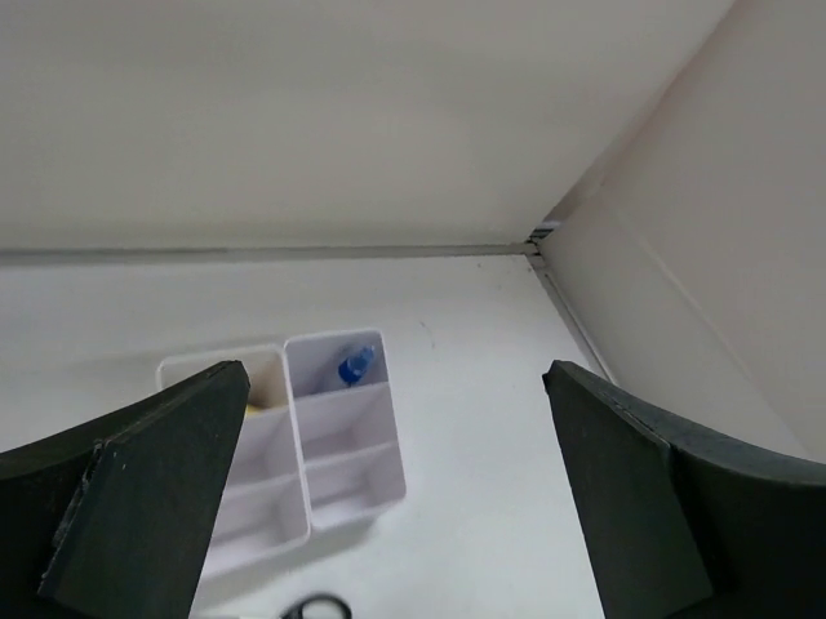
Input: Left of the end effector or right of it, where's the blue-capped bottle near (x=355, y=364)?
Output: Left
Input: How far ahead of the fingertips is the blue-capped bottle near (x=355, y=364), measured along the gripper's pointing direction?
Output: About 0.187 meters
